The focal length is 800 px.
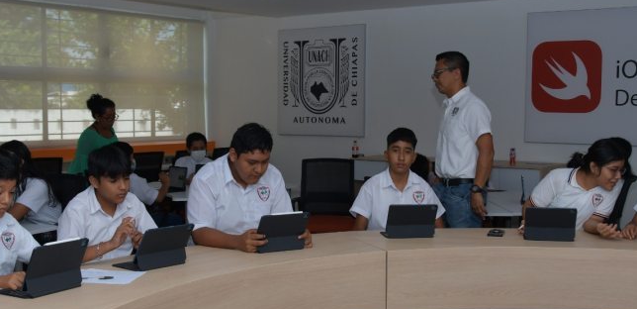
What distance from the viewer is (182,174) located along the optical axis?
677cm

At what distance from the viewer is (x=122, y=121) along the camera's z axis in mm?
9772

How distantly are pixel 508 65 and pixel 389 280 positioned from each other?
5.04 metres

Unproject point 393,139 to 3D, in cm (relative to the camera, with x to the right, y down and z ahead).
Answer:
(39, -8, 415)

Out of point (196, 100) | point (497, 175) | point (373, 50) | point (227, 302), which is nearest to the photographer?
point (227, 302)

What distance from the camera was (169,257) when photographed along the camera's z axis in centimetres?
300

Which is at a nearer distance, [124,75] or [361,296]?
[361,296]

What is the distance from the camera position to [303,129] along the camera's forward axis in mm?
9702

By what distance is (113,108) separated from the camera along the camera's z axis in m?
6.78

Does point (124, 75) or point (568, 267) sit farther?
point (124, 75)

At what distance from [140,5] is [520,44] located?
458cm

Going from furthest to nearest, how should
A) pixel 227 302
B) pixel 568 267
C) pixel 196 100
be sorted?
1. pixel 196 100
2. pixel 568 267
3. pixel 227 302

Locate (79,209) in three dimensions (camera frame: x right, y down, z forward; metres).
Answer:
(-1.03, 0.24, 3.43)

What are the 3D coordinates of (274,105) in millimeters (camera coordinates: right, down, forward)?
(-550, -612, 9982)

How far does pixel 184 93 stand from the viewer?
10.5 m

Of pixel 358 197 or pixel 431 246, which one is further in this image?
pixel 358 197

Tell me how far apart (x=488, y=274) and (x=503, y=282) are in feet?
0.26

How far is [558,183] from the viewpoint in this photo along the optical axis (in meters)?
4.16

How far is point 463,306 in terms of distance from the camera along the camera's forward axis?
3.50 meters

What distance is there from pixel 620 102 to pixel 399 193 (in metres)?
3.94

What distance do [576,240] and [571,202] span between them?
0.50 m

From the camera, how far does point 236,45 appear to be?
10284 mm

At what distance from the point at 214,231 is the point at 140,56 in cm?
683
